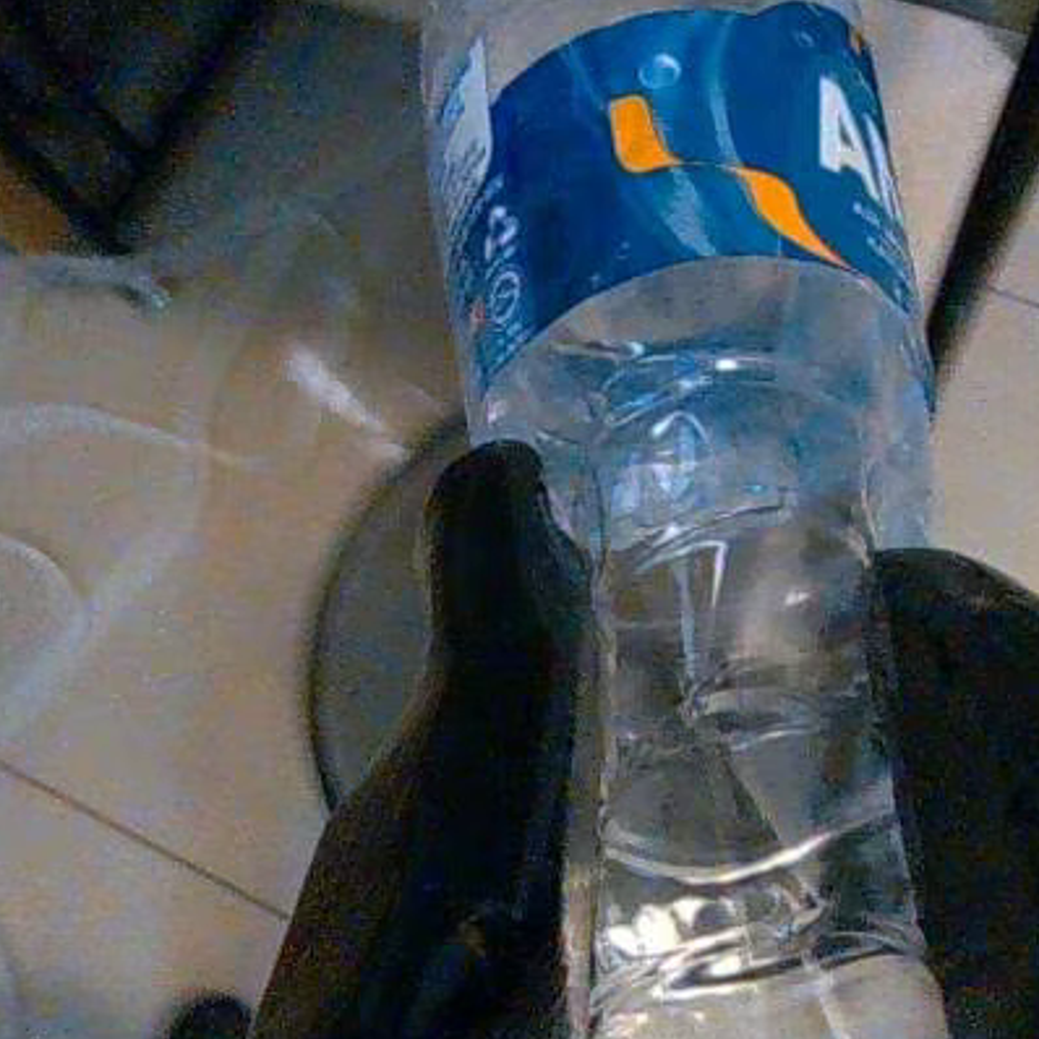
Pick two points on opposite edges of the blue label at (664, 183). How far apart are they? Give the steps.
Actual span ≈ 5.6 cm
Opposite edges: (445, 222), (887, 144)
Apparent span = √((887 − 445)² + (222 − 144)²) = 449 px
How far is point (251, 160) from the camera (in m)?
0.81
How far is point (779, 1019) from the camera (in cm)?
9.4
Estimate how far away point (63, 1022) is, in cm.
61.4
